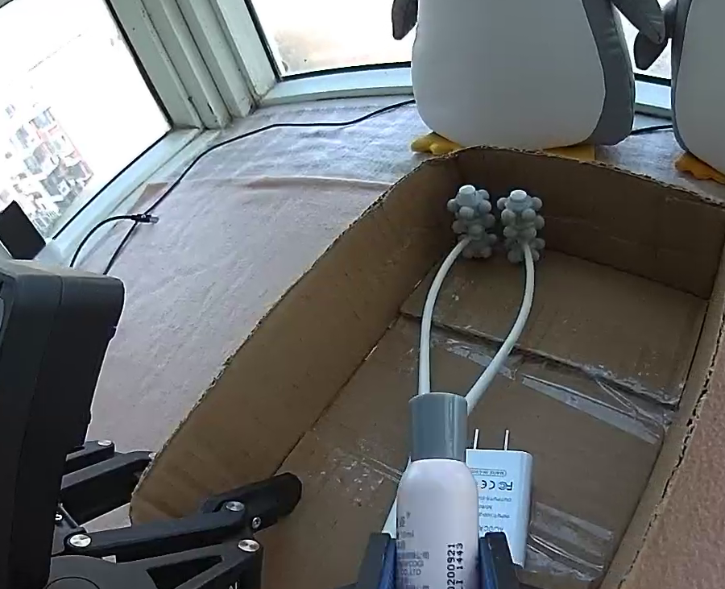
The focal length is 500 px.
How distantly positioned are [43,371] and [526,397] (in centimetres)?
19.1

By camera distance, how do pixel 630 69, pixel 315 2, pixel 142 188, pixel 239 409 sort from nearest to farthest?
pixel 239 409
pixel 630 69
pixel 315 2
pixel 142 188

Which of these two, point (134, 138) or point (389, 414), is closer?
point (389, 414)

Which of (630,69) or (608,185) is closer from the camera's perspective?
(608,185)

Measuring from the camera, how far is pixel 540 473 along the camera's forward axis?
7.32 inches

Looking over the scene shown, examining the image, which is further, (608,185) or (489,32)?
(489,32)

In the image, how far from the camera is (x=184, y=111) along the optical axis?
24.53 inches

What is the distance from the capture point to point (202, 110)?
0.627m

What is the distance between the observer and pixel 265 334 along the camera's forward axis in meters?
0.218

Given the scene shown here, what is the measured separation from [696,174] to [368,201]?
24.7cm

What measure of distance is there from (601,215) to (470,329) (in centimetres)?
9.4

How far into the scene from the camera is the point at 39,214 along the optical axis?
516 millimetres

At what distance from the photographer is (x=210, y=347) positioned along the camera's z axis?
1.045ft

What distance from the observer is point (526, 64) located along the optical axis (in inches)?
12.34

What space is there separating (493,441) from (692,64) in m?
0.289

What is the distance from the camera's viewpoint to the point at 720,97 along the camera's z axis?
0.841 feet

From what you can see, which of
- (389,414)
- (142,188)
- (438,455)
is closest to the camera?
(438,455)

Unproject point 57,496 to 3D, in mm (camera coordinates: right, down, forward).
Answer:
(-74, 41, 95)

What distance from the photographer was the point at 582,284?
9.85 inches

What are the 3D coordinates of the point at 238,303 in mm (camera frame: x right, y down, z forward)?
(-86, 3, 341)

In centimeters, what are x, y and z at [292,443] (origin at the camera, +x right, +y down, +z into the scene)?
(-3.5, 7.1, 23.5)

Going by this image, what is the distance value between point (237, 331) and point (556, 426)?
0.208 m

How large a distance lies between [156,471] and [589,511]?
0.176 meters
